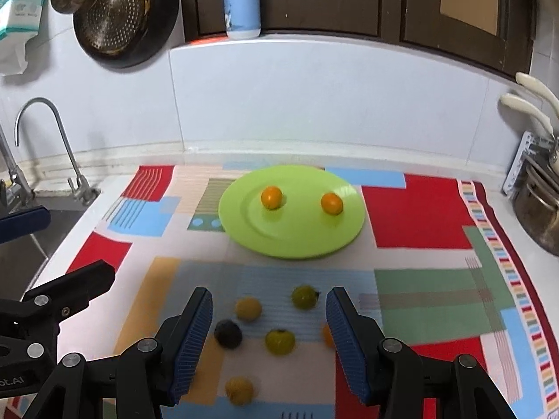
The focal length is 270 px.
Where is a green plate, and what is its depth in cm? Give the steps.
Position in the image: (239, 226)
Opposite edges: (217, 212), (365, 212)
Apparent size = 365 - 217 = 148 px
Physical size ≈ 21.9 cm
Distance = focal length * physical size / apparent size = 270 * 21.9 / 148 = 40.0 cm
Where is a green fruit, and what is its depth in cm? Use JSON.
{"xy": [280, 341], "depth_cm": 23.7}
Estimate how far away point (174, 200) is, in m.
0.448
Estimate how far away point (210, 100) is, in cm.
43.9
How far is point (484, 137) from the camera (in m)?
0.406
